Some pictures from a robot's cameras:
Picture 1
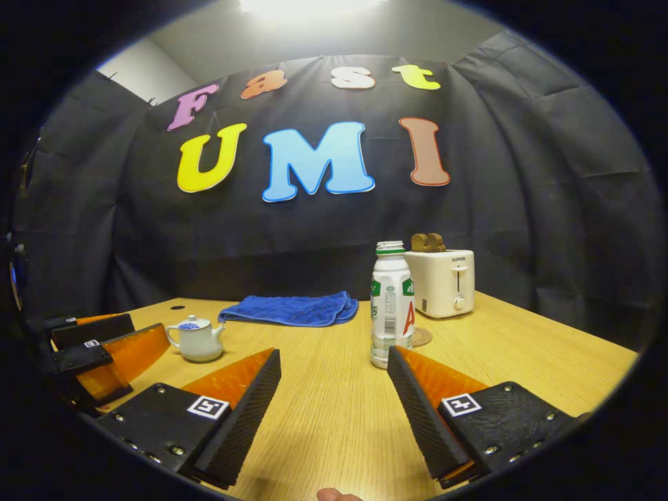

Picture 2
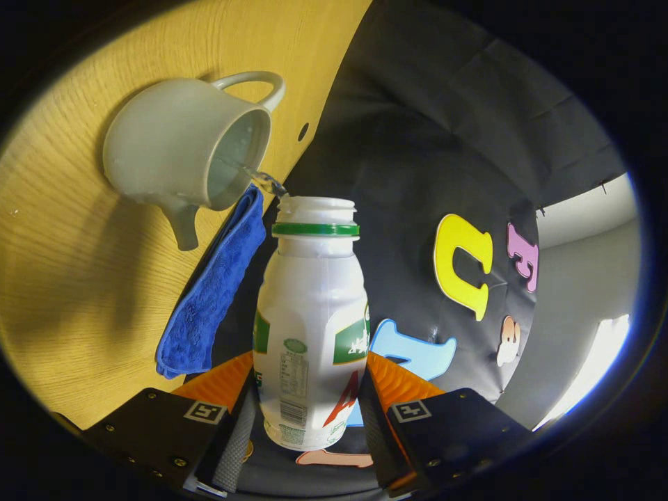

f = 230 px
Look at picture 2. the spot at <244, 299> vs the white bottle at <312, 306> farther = spot at <244, 299>
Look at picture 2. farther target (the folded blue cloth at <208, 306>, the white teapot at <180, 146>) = folded blue cloth
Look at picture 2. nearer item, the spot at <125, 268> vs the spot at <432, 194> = spot at <125, 268>
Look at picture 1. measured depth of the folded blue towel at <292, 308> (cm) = 52.8
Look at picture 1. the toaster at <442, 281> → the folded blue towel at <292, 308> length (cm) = 36.6
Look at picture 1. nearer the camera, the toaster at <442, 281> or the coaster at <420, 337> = coaster
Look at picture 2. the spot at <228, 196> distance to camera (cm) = 9.4
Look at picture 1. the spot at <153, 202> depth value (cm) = 67.2
